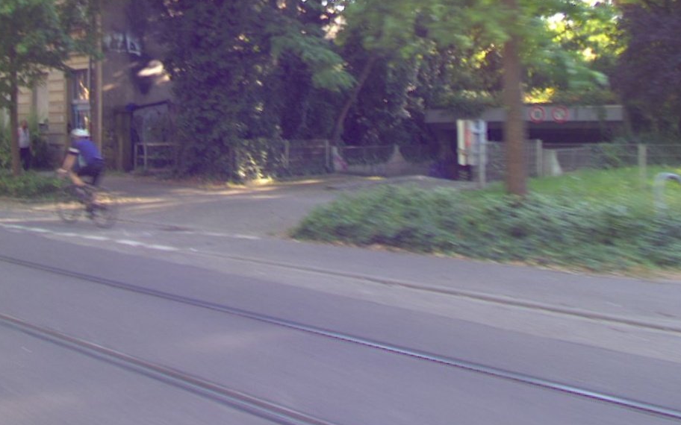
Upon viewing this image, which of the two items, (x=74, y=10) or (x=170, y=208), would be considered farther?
(x=74, y=10)

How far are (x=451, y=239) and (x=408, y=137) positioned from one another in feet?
67.7

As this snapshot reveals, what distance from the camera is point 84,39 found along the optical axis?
2110cm

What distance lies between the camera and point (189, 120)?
20771mm

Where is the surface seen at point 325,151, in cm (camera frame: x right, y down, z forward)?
(-54, -195, 2497)

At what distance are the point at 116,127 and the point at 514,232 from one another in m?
18.1

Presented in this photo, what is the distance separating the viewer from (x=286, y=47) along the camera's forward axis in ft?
61.0

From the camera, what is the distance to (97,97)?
79.9 feet

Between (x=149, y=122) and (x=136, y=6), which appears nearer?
(x=136, y=6)

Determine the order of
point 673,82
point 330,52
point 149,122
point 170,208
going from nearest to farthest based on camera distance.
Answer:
1. point 170,208
2. point 330,52
3. point 673,82
4. point 149,122

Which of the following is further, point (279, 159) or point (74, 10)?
point (279, 159)

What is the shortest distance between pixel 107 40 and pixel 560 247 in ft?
63.1

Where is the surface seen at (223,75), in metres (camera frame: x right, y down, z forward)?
(-3.23, -3.66, 20.16)

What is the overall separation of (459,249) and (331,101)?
16272 millimetres

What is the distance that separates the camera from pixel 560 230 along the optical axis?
992 centimetres

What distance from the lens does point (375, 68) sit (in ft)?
90.6

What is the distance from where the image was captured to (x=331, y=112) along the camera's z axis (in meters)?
25.5

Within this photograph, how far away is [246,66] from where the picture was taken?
66.4 feet

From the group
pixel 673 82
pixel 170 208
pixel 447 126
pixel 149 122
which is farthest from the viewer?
pixel 447 126

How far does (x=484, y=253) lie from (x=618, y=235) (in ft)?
5.25

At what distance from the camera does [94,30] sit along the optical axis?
21.8m

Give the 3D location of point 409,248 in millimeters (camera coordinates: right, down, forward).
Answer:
(871, 449, 10202)

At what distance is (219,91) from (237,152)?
5.78 feet
